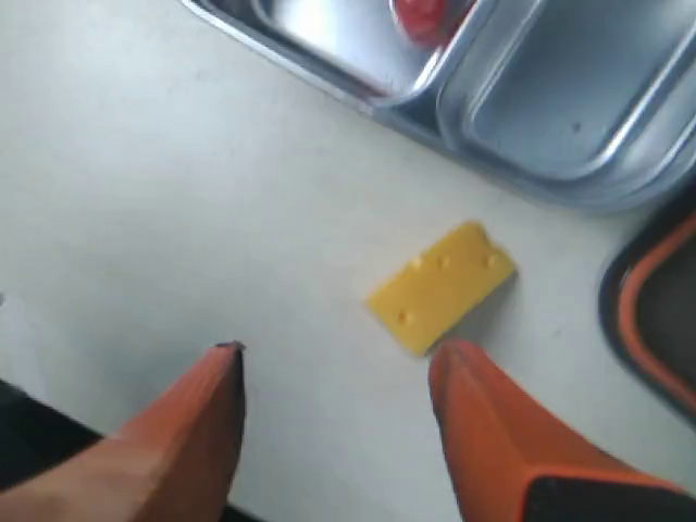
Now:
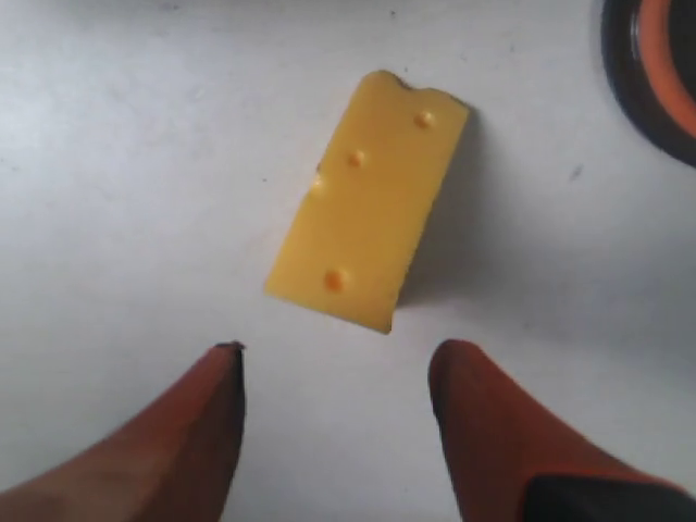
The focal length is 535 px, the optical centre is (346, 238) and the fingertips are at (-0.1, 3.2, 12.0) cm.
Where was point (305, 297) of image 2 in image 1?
[382, 318]
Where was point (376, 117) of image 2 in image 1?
[464, 246]
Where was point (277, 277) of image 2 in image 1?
[373, 300]
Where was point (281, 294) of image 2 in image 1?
[371, 309]
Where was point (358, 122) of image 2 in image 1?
[453, 243]
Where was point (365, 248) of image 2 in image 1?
[426, 310]
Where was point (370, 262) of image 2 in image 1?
[425, 319]
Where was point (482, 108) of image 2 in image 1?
[521, 273]
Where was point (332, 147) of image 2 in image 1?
[433, 248]
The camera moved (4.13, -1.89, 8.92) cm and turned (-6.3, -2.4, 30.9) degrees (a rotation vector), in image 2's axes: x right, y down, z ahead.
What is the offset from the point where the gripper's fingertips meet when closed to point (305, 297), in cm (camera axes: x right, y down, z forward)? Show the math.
Match in image 1: (382, 318)
Lens distortion: small
Corrected for the turn = (382, 318) rotated by (6.3, 2.4, -30.9) degrees = (424, 226)
Shift in x = 424 - 305 = 119 px
Pixels from centre = 424 - 346 = 78 px
Depth = (focal length * move right - pixels from centre * move ahead) / shift = (535 * 4.13 - 78 * 8.92) / 119 = (2209.55 - 695.76) / 119 = 1513.79 / 119 = 12.7 cm
Right of the camera = (x - centre x) * depth / focal length = (305 - 346) * 12.7 / 535 = -1.0 cm
Down from the camera = (y - centre y) * depth / focal length = (297 - 238) * 12.7 / 535 = 1.4 cm
From the fingertips = (right, down, depth) - fingertips = (-1.0, 1.4, 12.7) - (-0.1, 3.2, 12.0) = (-0.9, -1.8, 0.7) cm
Would closing now pinch that exact spot? maybe
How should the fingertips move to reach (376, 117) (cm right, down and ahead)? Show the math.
Match in image 1: (464, 246)
Lens distortion: small
Corrected for the turn = (464, 246) rotated by (6.3, 2.4, -30.9) degrees = (459, 120)
Shift in x = 459 - 376 = 83 px
Pixels from centre = 459 - 346 = 113 px
Depth = (focal length * move right - pixels from centre * move ahead) / shift = (535 * 4.13 - 113 * 8.92) / 83 = (2209.55 - 1007.96) / 83 = 1201.59 / 83 = 14.5 cm
Right of the camera = (x - centre x) * depth / focal length = (376 - 346) * 14.5 / 535 = 0.8 cm
Down from the camera = (y - centre y) * depth / focal length = (117 - 238) * 14.5 / 535 = -3.3 cm
From the fingertips = (right, down, depth) - fingertips = (0.8, -3.3, 14.5) - (-0.1, 3.2, 12.0) = (0.9, -6.5, 2.5) cm
Would closing now pinch that exact spot? no
